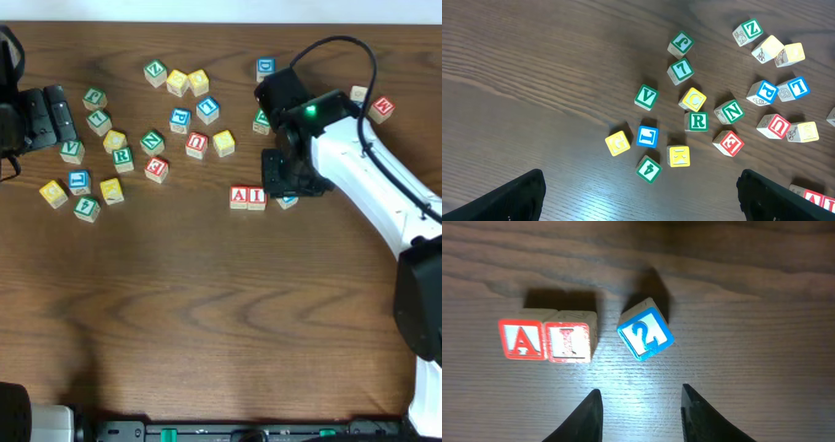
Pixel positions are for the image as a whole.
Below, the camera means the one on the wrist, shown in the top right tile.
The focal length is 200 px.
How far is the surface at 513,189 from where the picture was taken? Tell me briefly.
Measured from the camera, the surface at 513,189 is 73 mm away.
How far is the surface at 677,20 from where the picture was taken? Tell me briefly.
Measured from the camera, the surface at 677,20 is 362 mm away.
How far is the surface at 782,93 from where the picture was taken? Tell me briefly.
Measured from the camera, the surface at 782,93 is 341 mm away.
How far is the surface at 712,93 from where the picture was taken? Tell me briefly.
Measured from the camera, the surface at 712,93 is 349 mm away.
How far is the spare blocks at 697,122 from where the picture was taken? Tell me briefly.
Measured from the camera, the spare blocks at 697,122 is 312 mm away.
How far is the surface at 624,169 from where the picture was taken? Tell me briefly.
Measured from the camera, the surface at 624,169 is 330 mm away.
